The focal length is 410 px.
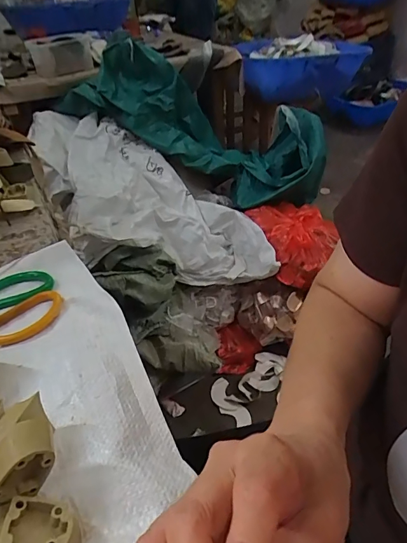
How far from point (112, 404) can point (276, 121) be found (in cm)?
133.4

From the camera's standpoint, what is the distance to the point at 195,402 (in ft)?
3.80

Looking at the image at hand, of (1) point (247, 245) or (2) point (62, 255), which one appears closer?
(2) point (62, 255)

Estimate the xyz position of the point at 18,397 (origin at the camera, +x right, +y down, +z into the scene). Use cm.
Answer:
(-16.1, 10.9, 35.2)

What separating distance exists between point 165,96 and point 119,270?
721 mm

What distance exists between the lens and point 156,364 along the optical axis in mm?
993

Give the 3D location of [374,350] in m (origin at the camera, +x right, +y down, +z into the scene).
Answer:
(0.137, 0.063, 0.324)

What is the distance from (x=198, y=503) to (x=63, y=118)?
4.296ft

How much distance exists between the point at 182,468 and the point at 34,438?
11.8 centimetres

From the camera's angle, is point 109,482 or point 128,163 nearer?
point 109,482

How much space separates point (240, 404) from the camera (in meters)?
1.13

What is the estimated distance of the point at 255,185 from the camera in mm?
1366

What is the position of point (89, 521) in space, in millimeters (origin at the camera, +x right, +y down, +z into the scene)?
(-75, 165, 268)

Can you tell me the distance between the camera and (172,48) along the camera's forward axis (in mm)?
1592

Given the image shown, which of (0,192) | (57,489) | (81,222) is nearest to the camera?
(57,489)

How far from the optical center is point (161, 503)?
276mm

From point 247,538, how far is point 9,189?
0.65 meters

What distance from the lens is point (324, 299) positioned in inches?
14.01

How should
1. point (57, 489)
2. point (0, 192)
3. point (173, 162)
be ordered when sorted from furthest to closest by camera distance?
point (173, 162), point (0, 192), point (57, 489)

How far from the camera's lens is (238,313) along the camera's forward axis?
1.24 m

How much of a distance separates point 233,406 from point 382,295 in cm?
88.8

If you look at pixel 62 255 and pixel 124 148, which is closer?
pixel 62 255

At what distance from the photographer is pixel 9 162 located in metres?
0.70
